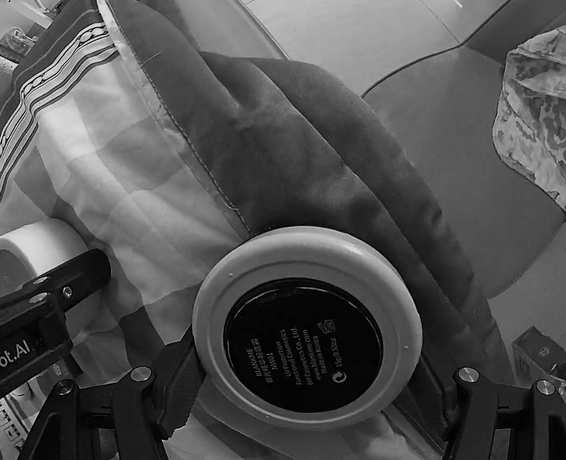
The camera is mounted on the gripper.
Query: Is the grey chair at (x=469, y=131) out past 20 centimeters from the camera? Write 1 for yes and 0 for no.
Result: 1
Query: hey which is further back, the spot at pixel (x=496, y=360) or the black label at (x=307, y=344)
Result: The spot at pixel (x=496, y=360)
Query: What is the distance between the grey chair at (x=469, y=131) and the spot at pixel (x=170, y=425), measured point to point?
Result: 48.6 centimeters
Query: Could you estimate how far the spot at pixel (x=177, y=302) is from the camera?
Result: 10.6 centimeters
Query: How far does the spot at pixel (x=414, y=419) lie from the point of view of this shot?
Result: 10.0 centimeters
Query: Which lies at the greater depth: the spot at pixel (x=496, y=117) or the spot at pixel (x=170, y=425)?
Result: The spot at pixel (x=496, y=117)
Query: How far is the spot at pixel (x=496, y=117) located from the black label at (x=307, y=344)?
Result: 48.8 centimeters
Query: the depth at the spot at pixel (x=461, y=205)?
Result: 36.8 centimeters
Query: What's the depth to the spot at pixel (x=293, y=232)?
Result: 8.0 centimeters
